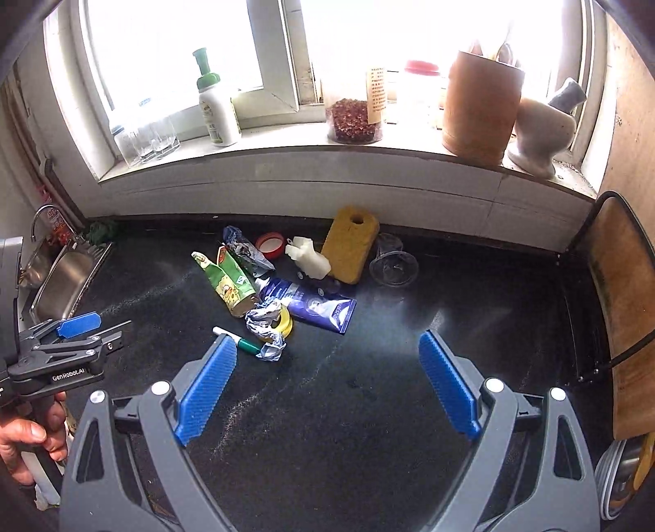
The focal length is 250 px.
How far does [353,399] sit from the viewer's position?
27.7 cm

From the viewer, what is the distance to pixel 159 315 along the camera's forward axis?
0.37 metres

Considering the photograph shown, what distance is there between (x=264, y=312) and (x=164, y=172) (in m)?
0.35

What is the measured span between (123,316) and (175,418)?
48.9 cm

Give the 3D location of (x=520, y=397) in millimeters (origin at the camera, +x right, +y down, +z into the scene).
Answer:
(69, 47, 61)

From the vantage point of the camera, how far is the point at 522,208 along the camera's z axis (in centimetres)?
28.7

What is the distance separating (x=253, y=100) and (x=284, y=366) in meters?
0.41

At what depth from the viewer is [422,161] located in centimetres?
28.8

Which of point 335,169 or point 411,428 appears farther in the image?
point 335,169

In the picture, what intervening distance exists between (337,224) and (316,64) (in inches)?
10.36

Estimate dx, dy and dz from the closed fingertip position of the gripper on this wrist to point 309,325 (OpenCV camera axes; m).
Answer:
(-0.028, 0.044, 0.213)

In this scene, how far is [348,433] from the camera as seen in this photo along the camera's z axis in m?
0.25

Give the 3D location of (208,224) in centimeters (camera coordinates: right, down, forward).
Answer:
(-24.6, -8.9, 46.5)

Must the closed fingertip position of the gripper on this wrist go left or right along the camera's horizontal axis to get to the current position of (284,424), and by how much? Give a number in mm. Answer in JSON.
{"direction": "left", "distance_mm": 56}

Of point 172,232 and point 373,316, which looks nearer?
point 373,316

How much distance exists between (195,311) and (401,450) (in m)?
0.37

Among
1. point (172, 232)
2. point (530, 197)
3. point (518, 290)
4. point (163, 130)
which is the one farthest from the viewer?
point (172, 232)

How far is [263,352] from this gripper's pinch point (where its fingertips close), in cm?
18.4

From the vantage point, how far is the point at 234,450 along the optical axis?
0.790 ft

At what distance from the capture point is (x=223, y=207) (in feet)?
1.45

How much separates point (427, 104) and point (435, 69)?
6.0 centimetres

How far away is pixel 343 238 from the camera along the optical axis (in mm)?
362

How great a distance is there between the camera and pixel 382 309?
1.139 ft

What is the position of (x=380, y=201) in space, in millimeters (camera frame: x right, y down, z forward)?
(76, -99, 358)

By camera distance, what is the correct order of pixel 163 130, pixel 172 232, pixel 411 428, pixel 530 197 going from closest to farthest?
pixel 411 428 < pixel 530 197 < pixel 163 130 < pixel 172 232

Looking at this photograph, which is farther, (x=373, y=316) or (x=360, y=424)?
(x=373, y=316)

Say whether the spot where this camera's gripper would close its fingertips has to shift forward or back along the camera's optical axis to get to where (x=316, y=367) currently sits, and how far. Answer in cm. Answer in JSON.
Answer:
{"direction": "forward", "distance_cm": 17.8}
